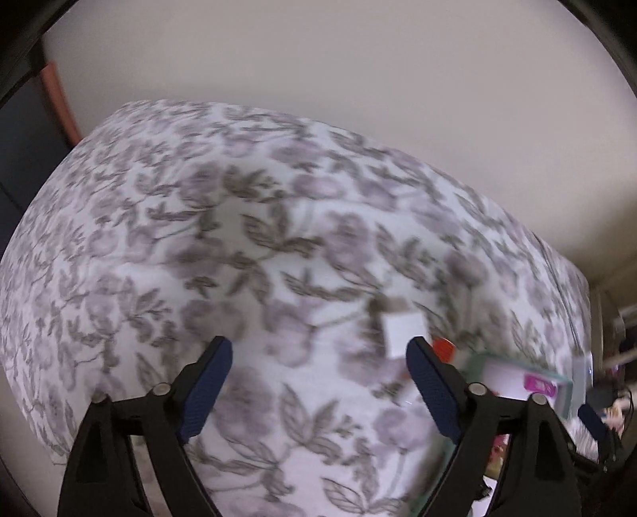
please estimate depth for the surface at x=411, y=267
26 cm
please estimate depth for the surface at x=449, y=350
20 cm
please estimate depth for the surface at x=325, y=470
17 cm
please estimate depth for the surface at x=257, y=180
29 cm
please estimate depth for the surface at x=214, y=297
22 cm
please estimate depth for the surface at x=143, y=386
18 cm
